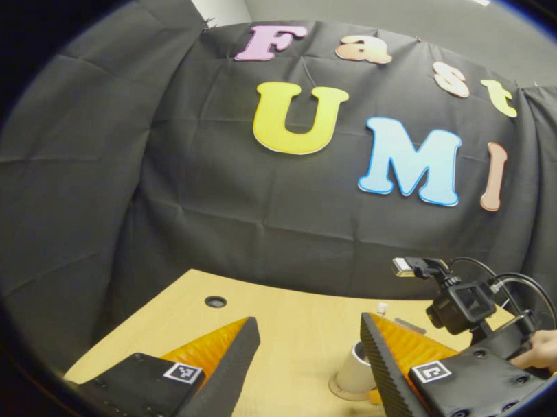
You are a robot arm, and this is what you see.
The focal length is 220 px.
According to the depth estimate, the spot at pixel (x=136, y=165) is 858 mm from the camera.
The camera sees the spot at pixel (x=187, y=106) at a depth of 835 mm.
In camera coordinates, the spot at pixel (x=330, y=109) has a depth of 749 mm.
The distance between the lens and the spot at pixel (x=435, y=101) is 671 mm.
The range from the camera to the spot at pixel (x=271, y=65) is 774 mm.
